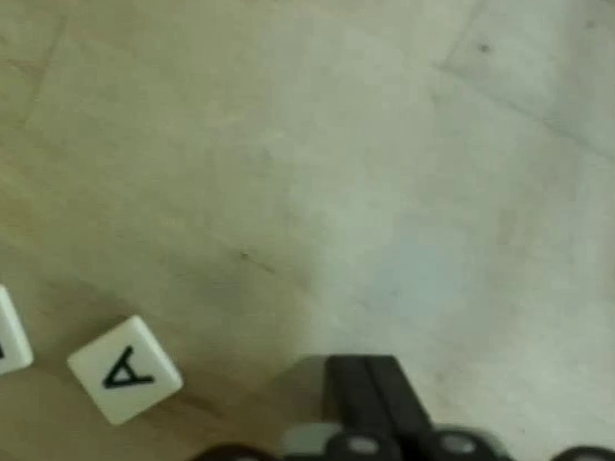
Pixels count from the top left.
Width across the lettered tile located at (121, 365), please. Report lengths in cm. Just the number.
Answer:
1.9
i need the depth for the lettered tile located at (121, 365)
Report lengths in cm. Just the number.
Answer:
17.7
